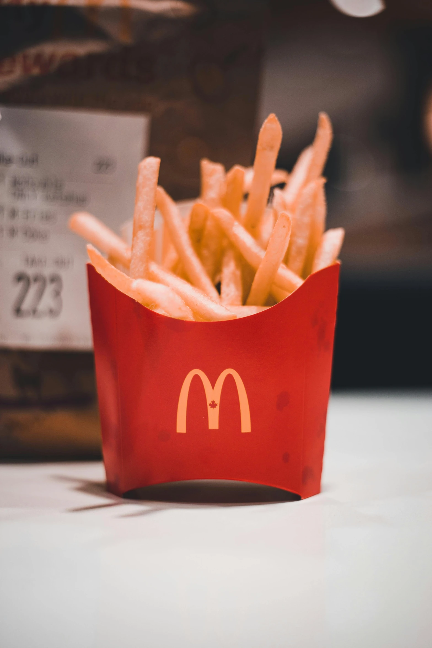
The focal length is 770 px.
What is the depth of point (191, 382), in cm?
31.8
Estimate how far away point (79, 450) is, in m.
0.417
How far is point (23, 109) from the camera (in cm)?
40.8
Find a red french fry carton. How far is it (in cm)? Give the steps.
Pixel: (216, 389)
Edge pixels: (99, 395), (328, 383)
Size in the image = √((328 - 99)² + (395 - 383)²) = 229 px
Real size ≈ 9.6 cm
Distance from the camera = focal length · real size / size in the image = 770 · 9.6 / 229 = 32.3 cm
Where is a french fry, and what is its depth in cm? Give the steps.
Pixel: (144, 216)
Edge pixels: (137, 278), (150, 157)
Size in the image = √((150 - 137)² + (278 - 157)²) = 122 px
Real size ≈ 5.1 cm
Distance from the camera = focal length · real size / size in the image = 770 · 5.1 / 122 = 32.2 cm
